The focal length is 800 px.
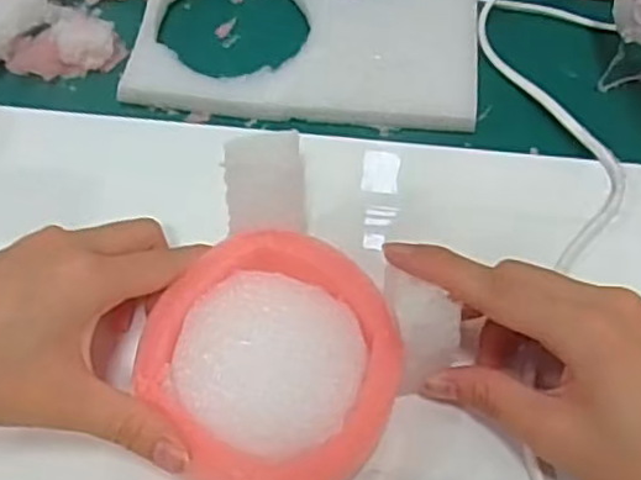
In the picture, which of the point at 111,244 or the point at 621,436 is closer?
the point at 621,436

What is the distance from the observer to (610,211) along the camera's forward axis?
359 millimetres

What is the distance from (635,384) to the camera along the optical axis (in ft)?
0.872

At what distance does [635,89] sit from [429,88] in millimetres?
109

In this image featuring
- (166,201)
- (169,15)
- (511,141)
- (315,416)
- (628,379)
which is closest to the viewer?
(628,379)

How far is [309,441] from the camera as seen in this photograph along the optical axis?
0.950ft

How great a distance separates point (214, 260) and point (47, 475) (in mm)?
101

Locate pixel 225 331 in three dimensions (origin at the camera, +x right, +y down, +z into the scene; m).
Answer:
(-0.036, 0.035, 0.310)

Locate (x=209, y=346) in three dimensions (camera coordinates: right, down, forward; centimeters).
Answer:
(-4.2, 4.0, 30.7)

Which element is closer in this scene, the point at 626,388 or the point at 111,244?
the point at 626,388

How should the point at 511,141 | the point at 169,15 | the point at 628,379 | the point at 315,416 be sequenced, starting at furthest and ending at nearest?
the point at 169,15, the point at 511,141, the point at 315,416, the point at 628,379

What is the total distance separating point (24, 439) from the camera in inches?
12.52

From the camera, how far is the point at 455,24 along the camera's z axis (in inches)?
16.22

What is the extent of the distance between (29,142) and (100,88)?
63 mm

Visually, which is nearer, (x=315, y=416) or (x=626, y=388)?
(x=626, y=388)

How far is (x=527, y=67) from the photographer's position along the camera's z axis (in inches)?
16.24

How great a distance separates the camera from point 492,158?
38.2 cm

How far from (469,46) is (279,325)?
0.615 ft

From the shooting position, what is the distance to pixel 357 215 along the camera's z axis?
36.7cm

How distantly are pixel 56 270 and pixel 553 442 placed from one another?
182 mm

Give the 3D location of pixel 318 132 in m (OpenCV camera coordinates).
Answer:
(-0.001, -0.054, 0.397)

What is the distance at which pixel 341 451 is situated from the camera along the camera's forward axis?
29.2 cm

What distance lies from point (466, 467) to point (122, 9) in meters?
0.305
